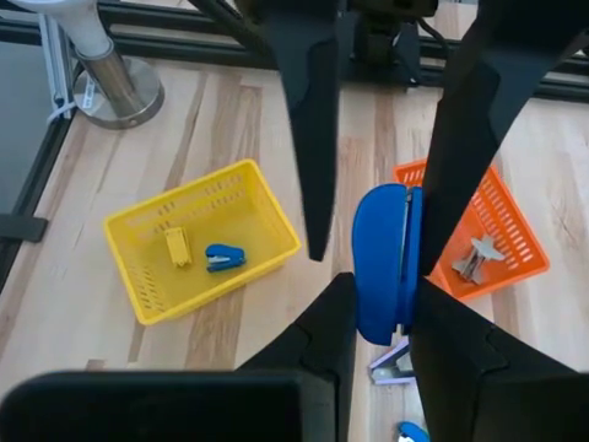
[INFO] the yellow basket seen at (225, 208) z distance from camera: 43.7 cm
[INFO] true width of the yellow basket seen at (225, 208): 15.2 cm
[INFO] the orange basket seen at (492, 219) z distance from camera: 44.6 cm
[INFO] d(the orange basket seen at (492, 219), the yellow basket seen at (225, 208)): 29.7 cm
